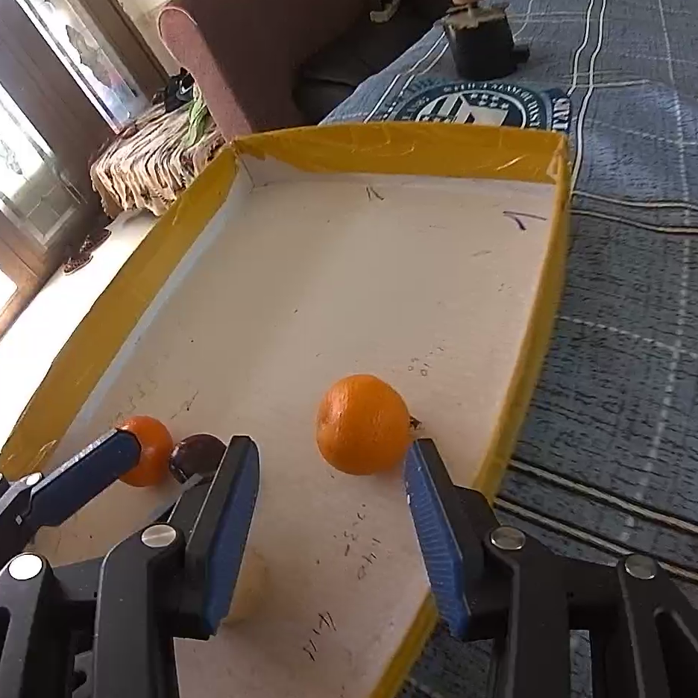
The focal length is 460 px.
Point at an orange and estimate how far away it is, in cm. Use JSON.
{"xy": [362, 423], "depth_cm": 15.5}
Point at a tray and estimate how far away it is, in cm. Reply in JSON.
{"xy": [400, 252], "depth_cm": 23.9}
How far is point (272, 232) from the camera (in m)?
0.290
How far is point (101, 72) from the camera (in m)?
2.454
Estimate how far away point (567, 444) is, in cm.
15.2
